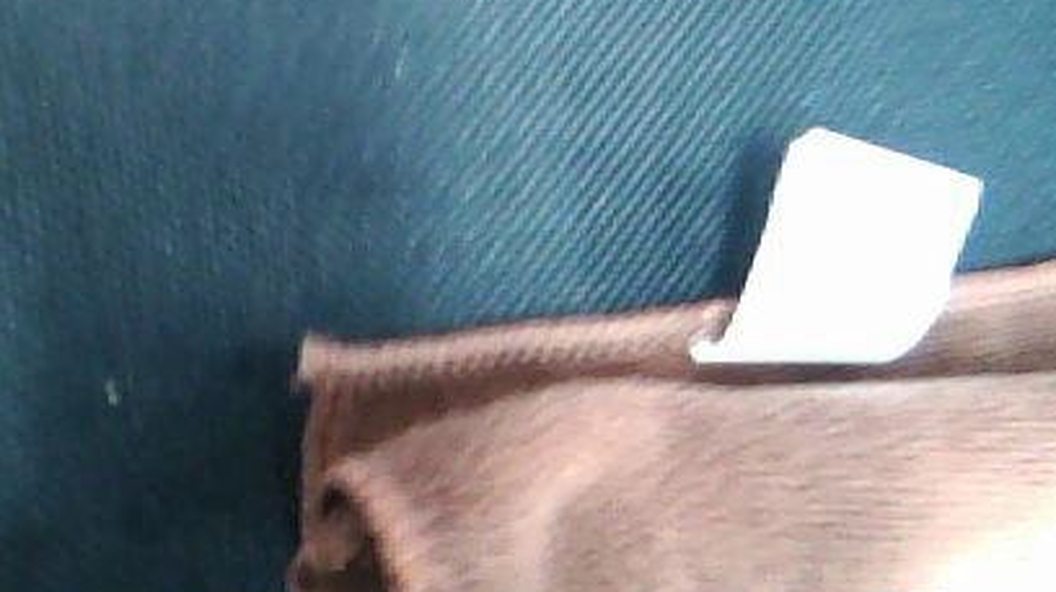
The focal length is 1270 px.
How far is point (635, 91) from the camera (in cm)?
16.8
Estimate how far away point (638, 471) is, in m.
0.16
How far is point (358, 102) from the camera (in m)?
0.16
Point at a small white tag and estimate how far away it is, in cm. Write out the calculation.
Location: (863, 236)
Edges: (806, 362), (877, 148)
Span in pixels = √((877 − 806)² + (362 − 148)²) = 225 px
Actual span ≈ 3.1 cm
Distance = focal length × actual span ÷ span in pixels = 1270 × 3.1 ÷ 225 = 17.5 cm
